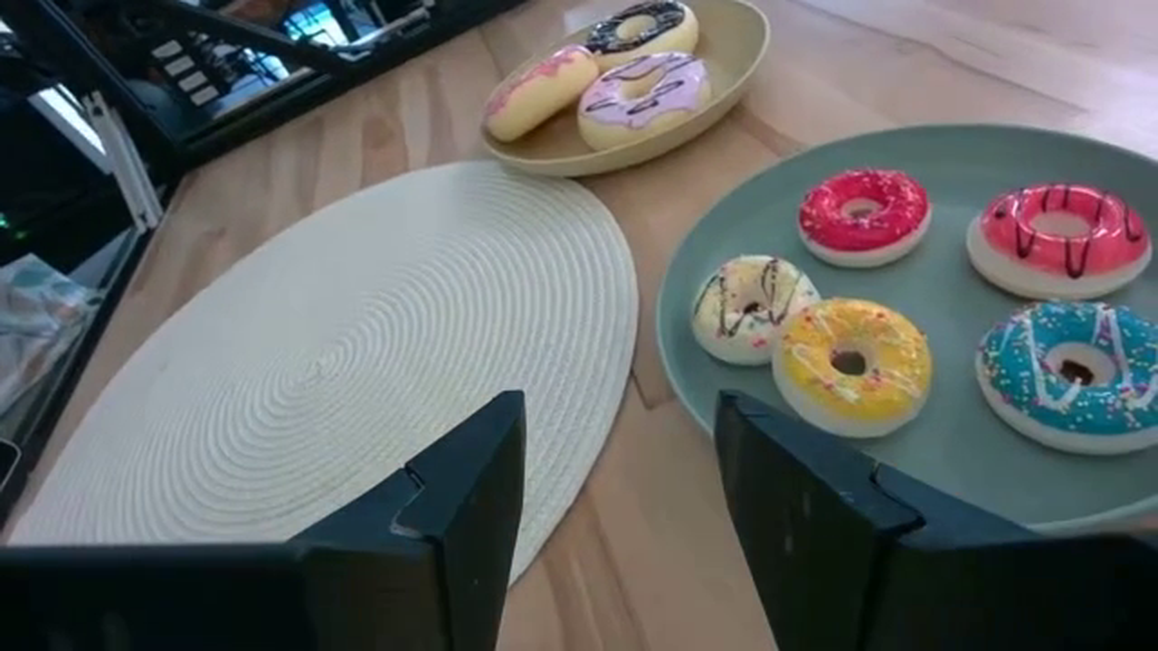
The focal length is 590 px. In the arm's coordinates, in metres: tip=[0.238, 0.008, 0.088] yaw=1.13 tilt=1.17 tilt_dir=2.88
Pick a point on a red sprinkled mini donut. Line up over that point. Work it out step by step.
Red sprinkled mini donut: at (865, 210)
Going straight down, the gripper lands at: (739, 600)
Error right in the picture ≈ 0.081 m
Error up in the picture ≈ 0.135 m
Picture right, in the arm's axes = (cos(yaw), sin(yaw)) = (cos(1.13), sin(1.13)) = (0.427, 0.904)
Picture up, in the arm's axes = (-sin(yaw), cos(yaw)) = (-0.904, 0.427)
Move = error right · picture right + error up · picture up = 0.081 · (0.427, 0.904) + 0.135 · (-0.904, 0.427) = (-0.087, 0.131) m
Goal = tip + move = (0.238, 0.008) + (-0.087, 0.131) = (0.151, 0.139) m
Length of the move = √((-0.087)² + 0.131²) = 0.157 m
Lined up to begin with (within 0.02 m)? 0.157 ≥ 0.02, so no
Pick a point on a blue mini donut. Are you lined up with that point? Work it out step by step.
Blue mini donut: at (1068, 360)
Going straight down, the gripper lands at: (739, 600)
Error right in the picture ≈ 0.109 m
Error up in the picture ≈ 0.048 m
Picture right, in the arm's axes = (cos(yaw), sin(yaw)) = (cos(1.13), sin(1.13)) = (0.427, 0.904)
Picture up, in the arm's axes = (-sin(yaw), cos(yaw)) = (-0.904, 0.427)
Move = error right · picture right + error up · picture up = 0.109 · (0.427, 0.904) + 0.048 · (-0.904, 0.427) = (0.003, 0.119) m
Goal = tip + move = (0.238, 0.008) + (0.003, 0.119) = (0.241, 0.127) m
Length of the move = √(0.003² + 0.119²) = 0.119 m
Lined up (within 0.02 m)? 0.119 ≥ 0.02, so no
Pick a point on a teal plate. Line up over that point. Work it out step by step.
Teal plate: at (1043, 487)
Going straight down, the gripper lands at: (739, 600)
Error right in the picture ≈ 0.089 m
Error up in the picture ≈ 0.018 m
Picture right, in the arm's axes = (cos(yaw), sin(yaw)) = (cos(1.13), sin(1.13)) = (0.427, 0.904)
Picture up, in the arm's axes = (-sin(yaw), cos(yaw)) = (-0.904, 0.427)
Move = error right · picture right + error up · picture up = 0.089 · (0.427, 0.904) + 0.018 · (-0.904, 0.427) = (0.022, 0.088) m
Goal = tip + move = (0.238, 0.008) + (0.022, 0.088) = (0.260, 0.096) m
Length of the move = √(0.022² + 0.088²) = 0.091 m
Lined up to begin with (within 0.02 m)? 0.091 ≥ 0.02, so no
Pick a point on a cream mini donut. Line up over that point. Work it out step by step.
Cream mini donut: at (545, 89)
Going straight down, the gripper lands at: (739, 600)
Error right in the picture ≈ -0.050 m
Error up in the picture ≈ 0.286 m
Picture right, in the arm's axes = (cos(yaw), sin(yaw)) = (cos(1.13), sin(1.13)) = (0.427, 0.904)
Picture up, in the arm's axes = (-sin(yaw), cos(yaw)) = (-0.904, 0.427)
Move = error right · picture right + error up · picture up = -0.050 · (0.427, 0.904) + 0.286 · (-0.904, 0.427) = (-0.280, 0.077) m
Goal = tip + move = (0.238, 0.008) + (-0.280, 0.077) = (-0.042, 0.085) m
Length of the move = √((-0.280)² + 0.077²) = 0.290 m
Lined up to begin with (within 0.02 m)? 0.290 ≥ 0.02, so no
